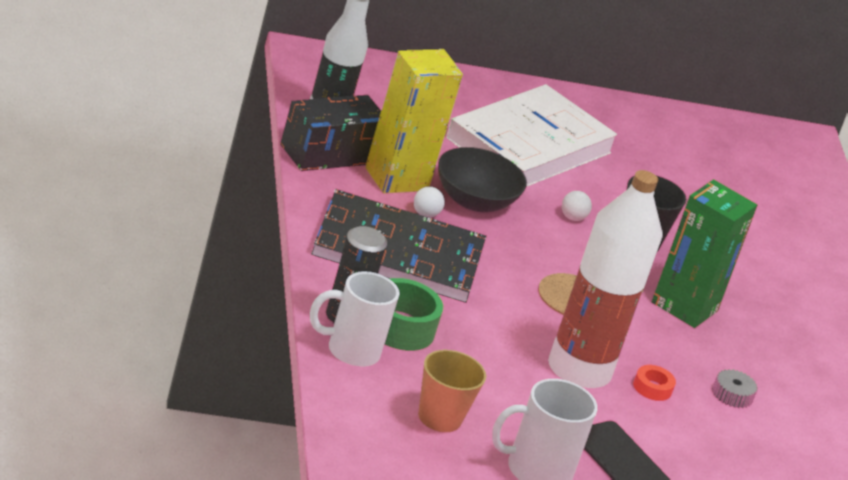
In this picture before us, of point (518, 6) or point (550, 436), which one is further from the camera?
point (518, 6)

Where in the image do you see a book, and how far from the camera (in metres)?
(409, 243), 4.093 metres

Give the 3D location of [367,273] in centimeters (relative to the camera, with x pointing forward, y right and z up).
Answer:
(386.0, -7.3, -4.3)

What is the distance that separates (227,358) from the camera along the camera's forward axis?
4.853 m

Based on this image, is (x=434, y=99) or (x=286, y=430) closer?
(x=434, y=99)

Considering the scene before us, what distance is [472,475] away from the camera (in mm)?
3734

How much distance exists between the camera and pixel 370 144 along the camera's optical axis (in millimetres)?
4242

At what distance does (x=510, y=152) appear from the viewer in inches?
170.20

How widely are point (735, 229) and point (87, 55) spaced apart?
2026 millimetres

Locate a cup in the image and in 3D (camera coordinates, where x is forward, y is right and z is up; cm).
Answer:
(449,389), at (373.9, 3.2, -18.7)

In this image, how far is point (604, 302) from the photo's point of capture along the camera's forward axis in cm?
387.3

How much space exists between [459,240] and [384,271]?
0.469 feet

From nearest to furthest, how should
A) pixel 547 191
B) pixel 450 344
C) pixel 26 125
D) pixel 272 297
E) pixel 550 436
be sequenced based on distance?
pixel 550 436, pixel 450 344, pixel 547 191, pixel 272 297, pixel 26 125

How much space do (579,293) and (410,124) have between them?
414 mm

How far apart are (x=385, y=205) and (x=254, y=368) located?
2.592 feet

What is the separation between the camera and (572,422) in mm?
3686

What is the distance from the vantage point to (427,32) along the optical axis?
178.32 inches

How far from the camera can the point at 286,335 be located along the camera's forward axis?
4.836 meters

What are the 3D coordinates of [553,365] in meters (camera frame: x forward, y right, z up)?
(3.960, 0.171, -0.166)
